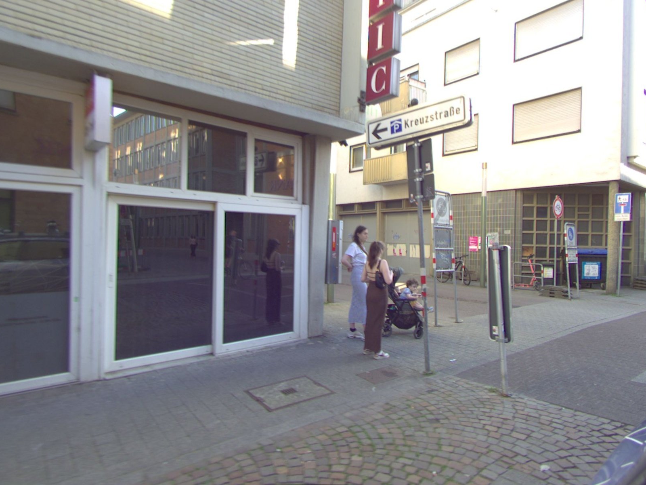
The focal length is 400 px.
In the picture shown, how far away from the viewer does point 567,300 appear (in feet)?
36.4

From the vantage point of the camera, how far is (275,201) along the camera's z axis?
5.88 metres

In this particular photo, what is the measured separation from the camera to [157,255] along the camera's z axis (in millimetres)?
4814

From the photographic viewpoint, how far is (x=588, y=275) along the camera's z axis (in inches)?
571

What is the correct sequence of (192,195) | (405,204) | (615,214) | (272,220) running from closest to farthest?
(192,195) → (272,220) → (615,214) → (405,204)

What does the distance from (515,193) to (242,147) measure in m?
13.4

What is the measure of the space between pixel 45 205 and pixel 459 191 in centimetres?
1646

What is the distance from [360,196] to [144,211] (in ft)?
60.7

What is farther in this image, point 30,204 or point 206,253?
point 206,253

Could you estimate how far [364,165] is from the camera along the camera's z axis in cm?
2026

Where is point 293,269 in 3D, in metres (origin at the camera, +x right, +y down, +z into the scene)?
(-0.46, 0.40, 6.15)

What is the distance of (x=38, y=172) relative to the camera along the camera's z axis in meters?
3.94

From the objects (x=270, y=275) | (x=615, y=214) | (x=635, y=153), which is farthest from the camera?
(x=615, y=214)

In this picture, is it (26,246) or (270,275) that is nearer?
(26,246)

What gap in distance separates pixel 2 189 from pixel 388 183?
1841 cm

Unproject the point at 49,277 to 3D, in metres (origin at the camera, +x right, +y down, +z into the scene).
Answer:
(-2.78, 0.34, 4.02)

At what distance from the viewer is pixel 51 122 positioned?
407 centimetres

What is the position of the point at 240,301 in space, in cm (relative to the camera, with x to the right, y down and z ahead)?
(-198, 136, 953)

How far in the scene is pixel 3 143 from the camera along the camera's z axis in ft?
12.3

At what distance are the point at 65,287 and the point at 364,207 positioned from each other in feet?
64.4

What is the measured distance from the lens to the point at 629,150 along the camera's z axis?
13282 mm

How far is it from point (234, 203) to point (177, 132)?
111cm

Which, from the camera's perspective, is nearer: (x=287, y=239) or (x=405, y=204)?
(x=287, y=239)
